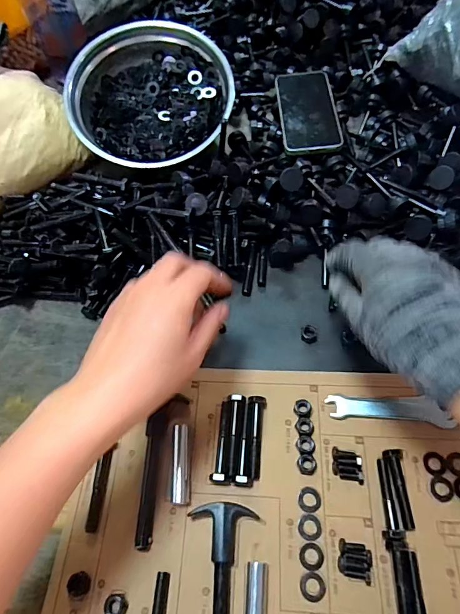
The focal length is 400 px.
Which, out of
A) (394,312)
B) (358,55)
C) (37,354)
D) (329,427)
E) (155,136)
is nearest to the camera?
(394,312)

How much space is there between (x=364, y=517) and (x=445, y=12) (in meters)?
0.570

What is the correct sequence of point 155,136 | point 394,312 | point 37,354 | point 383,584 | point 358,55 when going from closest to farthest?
point 394,312 → point 383,584 → point 37,354 → point 155,136 → point 358,55

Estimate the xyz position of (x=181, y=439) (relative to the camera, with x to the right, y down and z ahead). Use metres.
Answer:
(-0.044, 0.120, 0.360)

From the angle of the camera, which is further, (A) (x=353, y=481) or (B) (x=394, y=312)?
(A) (x=353, y=481)

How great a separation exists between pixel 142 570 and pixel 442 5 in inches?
27.33

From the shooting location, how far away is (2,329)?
1.455 feet

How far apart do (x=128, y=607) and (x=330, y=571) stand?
16.0 centimetres

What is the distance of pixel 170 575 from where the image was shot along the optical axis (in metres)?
0.317

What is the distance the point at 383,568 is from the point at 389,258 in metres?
0.242

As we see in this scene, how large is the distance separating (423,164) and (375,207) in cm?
10.6

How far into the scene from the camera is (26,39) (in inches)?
24.82

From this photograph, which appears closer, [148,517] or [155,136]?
[148,517]

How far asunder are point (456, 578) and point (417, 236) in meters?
0.307

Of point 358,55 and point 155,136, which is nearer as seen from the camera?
point 155,136

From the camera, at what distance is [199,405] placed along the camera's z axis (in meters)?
0.385

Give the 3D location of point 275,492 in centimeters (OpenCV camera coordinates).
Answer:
(3.9, 16.1, 34.4)

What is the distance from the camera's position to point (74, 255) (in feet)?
1.383

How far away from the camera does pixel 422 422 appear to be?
14.33 inches

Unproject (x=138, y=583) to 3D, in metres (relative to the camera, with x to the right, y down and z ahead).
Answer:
(-0.073, 0.220, 0.317)

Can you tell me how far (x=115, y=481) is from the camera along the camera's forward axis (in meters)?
0.357

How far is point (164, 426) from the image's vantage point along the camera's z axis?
0.371m

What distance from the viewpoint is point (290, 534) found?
328mm
